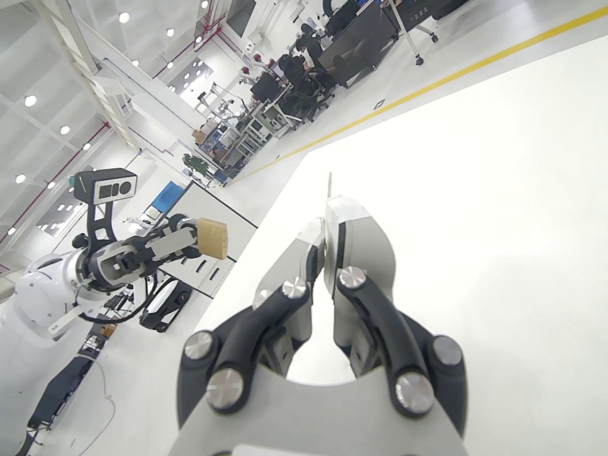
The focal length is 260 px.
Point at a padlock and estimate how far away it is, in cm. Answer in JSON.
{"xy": [212, 238], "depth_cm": 28.7}
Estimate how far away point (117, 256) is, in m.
0.295
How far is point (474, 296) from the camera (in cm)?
18.5
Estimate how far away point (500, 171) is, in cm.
23.4
